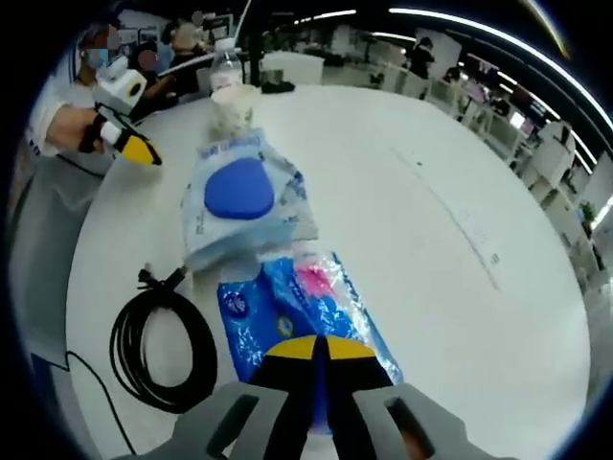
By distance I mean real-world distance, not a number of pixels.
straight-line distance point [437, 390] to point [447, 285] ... 4.3 in
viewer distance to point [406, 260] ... 7.5 in
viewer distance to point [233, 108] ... 8.8 in
